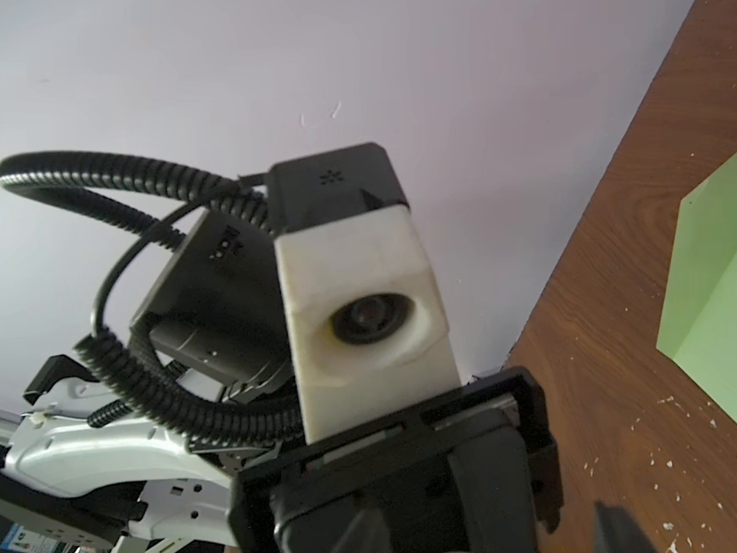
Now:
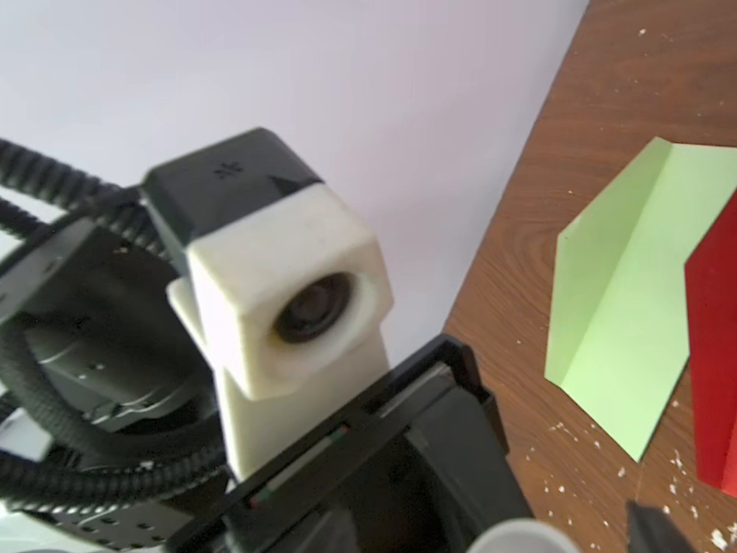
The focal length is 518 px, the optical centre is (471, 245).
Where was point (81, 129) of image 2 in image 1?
[216, 83]
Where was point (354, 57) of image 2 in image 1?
[467, 10]
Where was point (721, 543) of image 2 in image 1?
out of view
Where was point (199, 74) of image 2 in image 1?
[319, 30]
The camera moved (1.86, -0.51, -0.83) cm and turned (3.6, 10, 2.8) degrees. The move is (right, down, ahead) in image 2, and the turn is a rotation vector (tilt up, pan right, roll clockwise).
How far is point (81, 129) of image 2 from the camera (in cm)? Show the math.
Match in image 1: (216, 83)
Lens distortion: small, but non-square pixels can throw off triangulation
Estimated depth ≈ 57.1 cm
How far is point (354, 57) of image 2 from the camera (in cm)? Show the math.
Match in image 1: (467, 10)
Lens distortion: small, but non-square pixels can throw off triangulation
Estimated depth ≈ 66.3 cm
